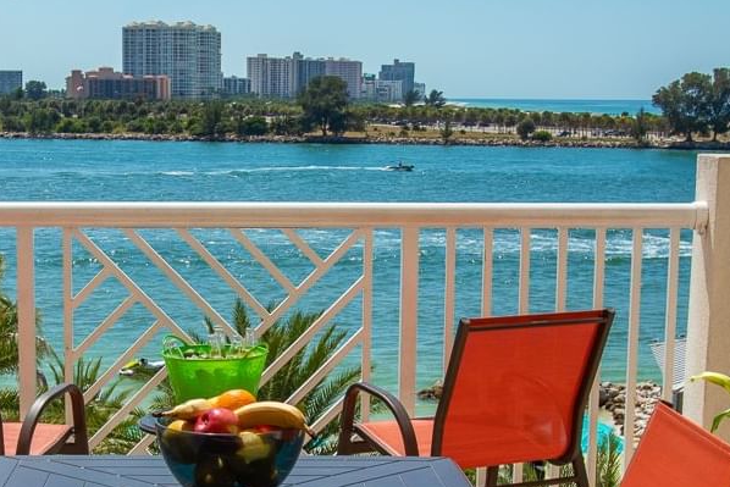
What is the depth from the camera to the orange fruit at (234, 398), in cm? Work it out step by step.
Edges: (215, 406), (251, 392)
True span parallel to the image plane: about 6.7 cm
Span in pixels = sqrt((251 - 215)^2 + (406 - 392)^2) = 39 px
Focal length: about 1380 px
Distance = focal length * true span / span in pixels = 1380 * 6.7 / 39 = 237.1 cm
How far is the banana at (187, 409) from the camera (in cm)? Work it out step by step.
Edges: (166, 416), (209, 400)
True span parallel to the image plane: about 7.8 cm
Span in pixels = sqrt((209 - 166)^2 + (416 - 400)^2) = 46 px
Distance = focal length * true span / span in pixels = 1380 * 7.8 / 46 = 234.0 cm
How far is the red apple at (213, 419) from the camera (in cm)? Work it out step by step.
Edges: (195, 421), (238, 421)
True span parallel to the image plane: about 6.9 cm
Span in pixels = 238 - 195 = 43 px
Distance = focal length * true span / span in pixels = 1380 * 6.9 / 43 = 221.4 cm
